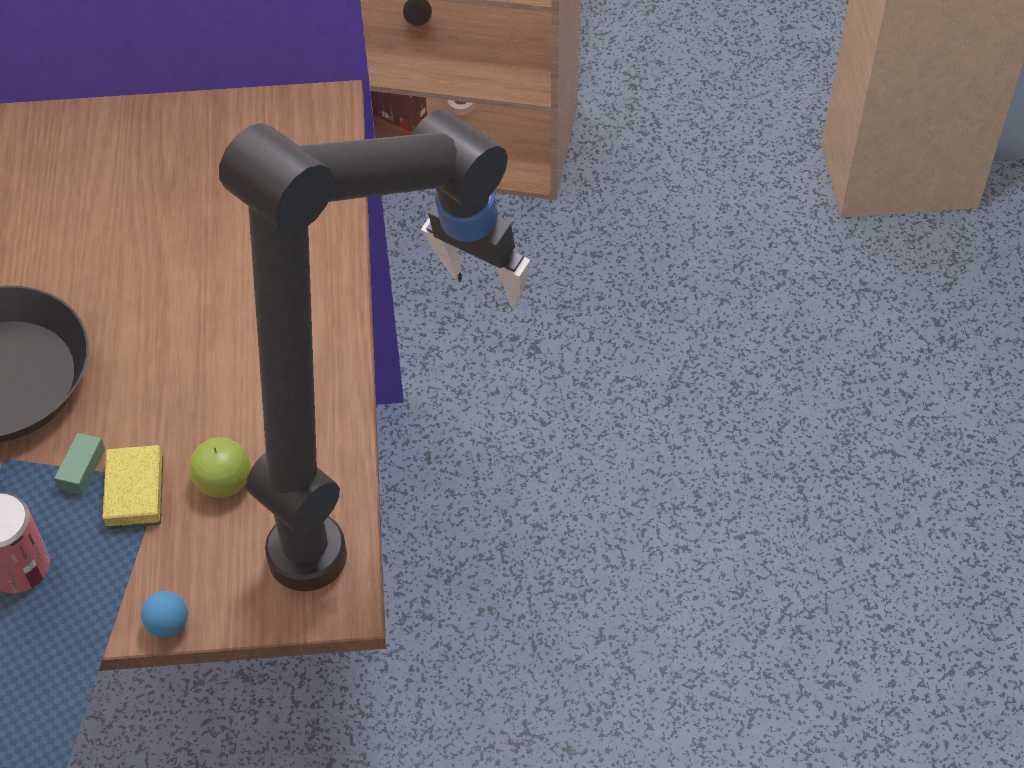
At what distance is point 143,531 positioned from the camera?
2067mm

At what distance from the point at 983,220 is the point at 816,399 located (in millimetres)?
570

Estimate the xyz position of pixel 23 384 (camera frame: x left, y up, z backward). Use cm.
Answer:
(61.9, -0.1, -219.3)

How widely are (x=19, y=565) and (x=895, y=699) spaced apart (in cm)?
148.1

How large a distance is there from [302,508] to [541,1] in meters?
1.462

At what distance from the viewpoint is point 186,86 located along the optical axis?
8.194 feet

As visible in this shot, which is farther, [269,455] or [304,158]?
[269,455]

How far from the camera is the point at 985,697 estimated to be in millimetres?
2809

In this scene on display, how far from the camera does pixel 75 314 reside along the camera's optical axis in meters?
2.206

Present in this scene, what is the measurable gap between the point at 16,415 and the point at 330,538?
17.96 inches

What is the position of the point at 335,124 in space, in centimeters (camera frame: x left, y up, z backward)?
(25.1, 36.9, -246.2)

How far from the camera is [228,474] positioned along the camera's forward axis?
2048mm

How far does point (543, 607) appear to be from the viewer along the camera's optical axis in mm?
2916

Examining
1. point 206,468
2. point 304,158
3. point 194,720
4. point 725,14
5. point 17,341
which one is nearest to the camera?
point 304,158

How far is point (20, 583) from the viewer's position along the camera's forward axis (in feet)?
6.561

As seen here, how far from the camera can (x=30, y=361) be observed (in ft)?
7.265

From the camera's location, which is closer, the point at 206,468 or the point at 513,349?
the point at 206,468
